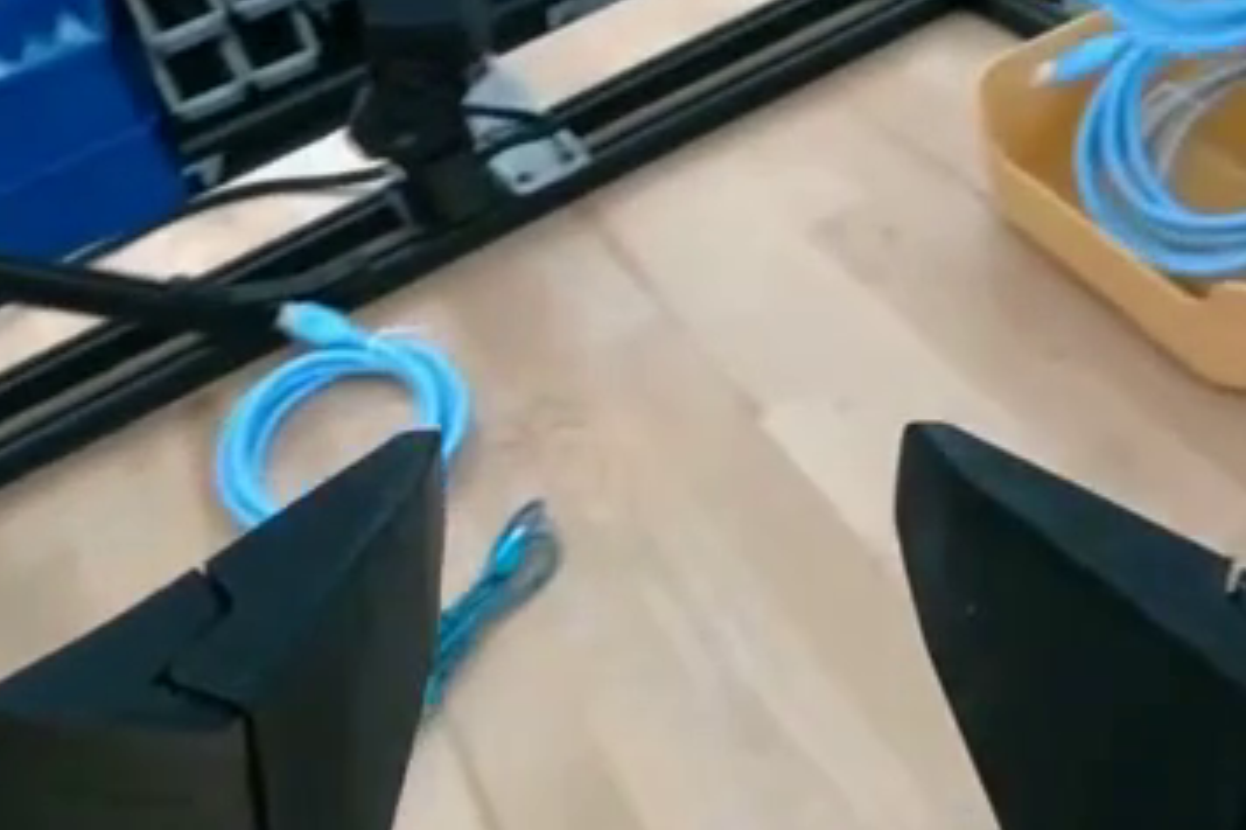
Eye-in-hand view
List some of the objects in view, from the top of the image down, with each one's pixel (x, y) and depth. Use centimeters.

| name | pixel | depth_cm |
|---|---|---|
| gray plastic bin | [204, 78] | 226.2 |
| teal cable | [523, 555] | 51.5 |

